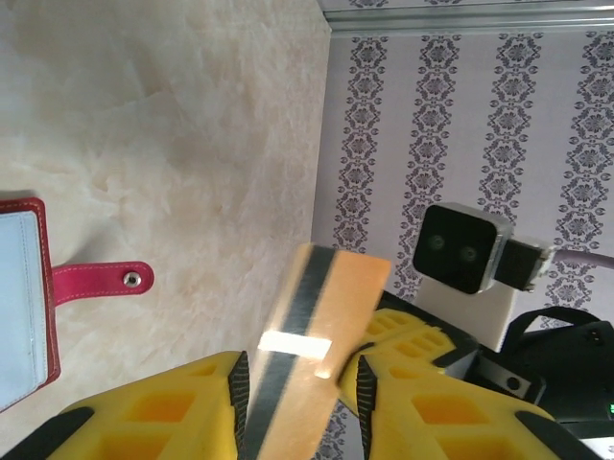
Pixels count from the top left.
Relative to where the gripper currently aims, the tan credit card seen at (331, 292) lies 1cm to the right and 0cm up.
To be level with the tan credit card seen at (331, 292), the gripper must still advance 3cm.
